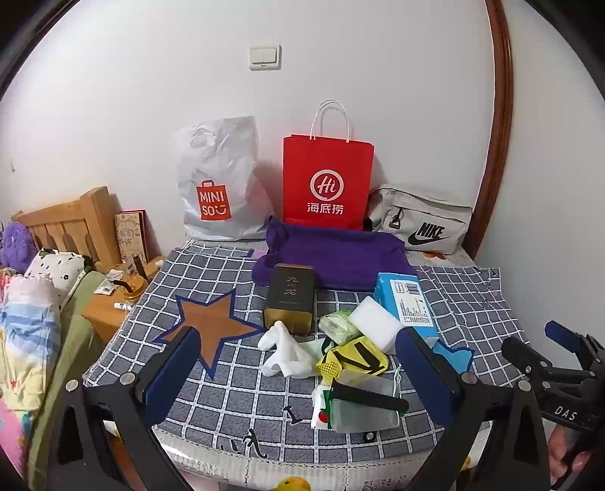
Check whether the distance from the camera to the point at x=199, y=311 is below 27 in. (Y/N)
Y.
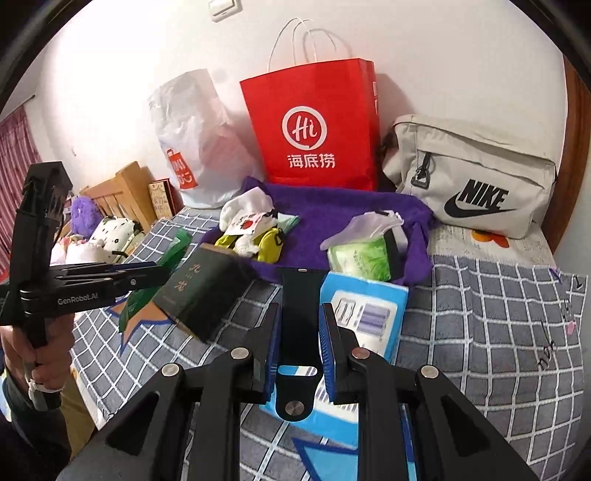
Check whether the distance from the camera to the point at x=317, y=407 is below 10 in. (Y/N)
Y.
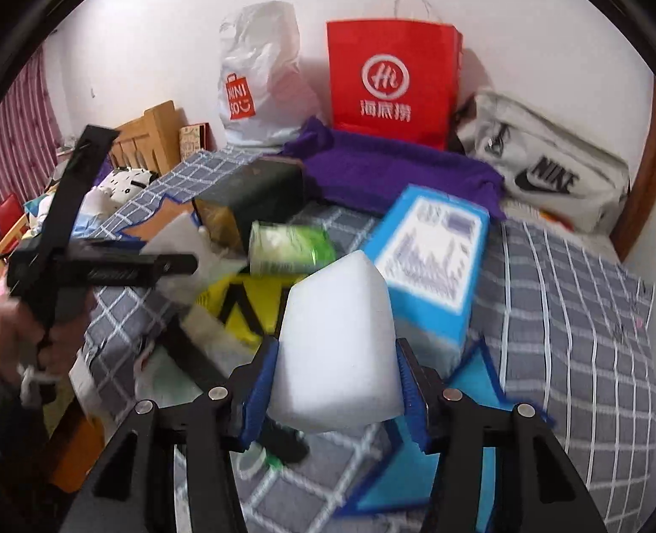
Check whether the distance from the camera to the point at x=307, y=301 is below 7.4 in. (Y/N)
Y.
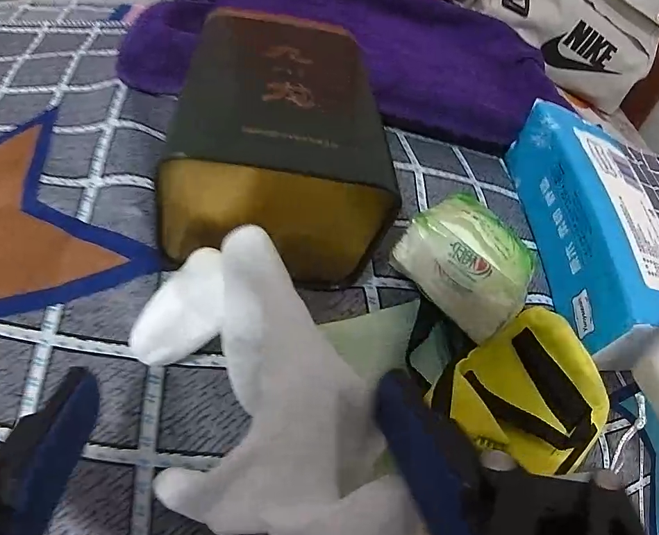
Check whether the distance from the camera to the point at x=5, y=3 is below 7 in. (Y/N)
N.
